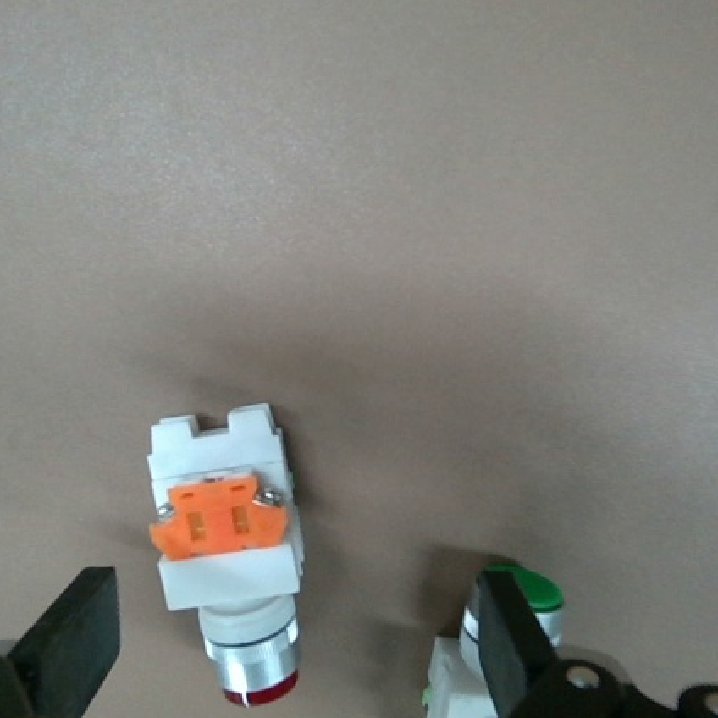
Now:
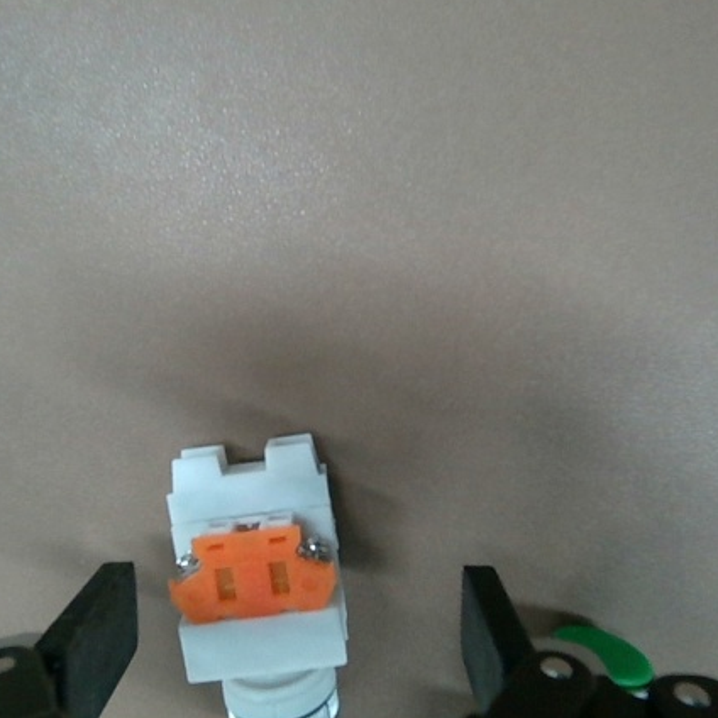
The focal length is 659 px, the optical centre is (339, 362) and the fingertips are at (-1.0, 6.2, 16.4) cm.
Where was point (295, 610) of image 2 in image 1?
[254, 547]
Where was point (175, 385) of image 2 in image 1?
[155, 366]
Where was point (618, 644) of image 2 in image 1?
[538, 579]
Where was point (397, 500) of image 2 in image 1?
[345, 460]
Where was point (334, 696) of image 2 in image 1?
[294, 621]
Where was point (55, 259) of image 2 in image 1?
[51, 262]
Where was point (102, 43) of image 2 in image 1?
[85, 80]
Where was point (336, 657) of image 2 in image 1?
[290, 586]
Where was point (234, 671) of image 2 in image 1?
[206, 599]
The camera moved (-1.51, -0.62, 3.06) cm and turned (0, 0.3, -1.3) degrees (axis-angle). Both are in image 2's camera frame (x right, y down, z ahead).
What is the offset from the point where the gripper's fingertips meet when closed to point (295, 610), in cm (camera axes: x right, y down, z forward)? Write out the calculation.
Match in image 1: (254, 547)
Lens distortion: small
Corrected for the turn = (254, 547) rotated by (0, -0.3, 1.3) degrees = (246, 545)
Parallax in y = 545 − 610 = -65 px
Pixels from centre = 545 − 362 = 183 px
Depth = (focal length × move down − pixels from centre × move ahead) / parallax = (659 × (-0.62) − 183 × 3.06) / (-65) = (-408.58 − 559.98) / (-65) = -968.56 / (-65) = 14.9 cm
Right of the camera = (x − centre x) × depth / focal length = (295 − 339) × 14.9 / 659 = -1.0 cm
Down from the camera = (y − centre y) × depth / focal length = (610 − 362) × 14.9 / 659 = 5.6 cm
From the fingertips = (right, down, depth) − fingertips = (-1.0, 5.6, 14.9) − (-1.0, 6.2, 16.4) = (0.0, -0.6, -1.5) cm
Between the fingers? yes
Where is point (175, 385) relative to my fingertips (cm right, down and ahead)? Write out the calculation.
Match in image 1: (155, 366)
Lens distortion: small
Corrected for the turn = (155, 366) rotated by (0, -0.3, 1.3) degrees = (151, 362)
Parallax in x = 151 − 175 = -24 px
Pixels from centre = 151 − 339 = -188 px
Depth = (focal length × move right − pixels from centre × move ahead) / parallax = (659 × (-1.51) − (-188) × 3.06) / (-24) = (-995.09 − (-575.28)) / (-24) = -419.81 / (-24) = 17.5 cm
Right of the camera = (x − centre x) × depth / focal length = (175 − 339) × 17.5 / 659 = -4.4 cm
Down from the camera = (y − centre y) × depth / focal length = (385 − 362) × 17.5 / 659 = 0.6 cm
From the fingertips = (right, down, depth) − fingertips = (-4.4, 0.6, 17.5) − (-1.0, 6.2, 16.4) = (-3.4, -5.6, 1.1) cm
Between the fingers? no
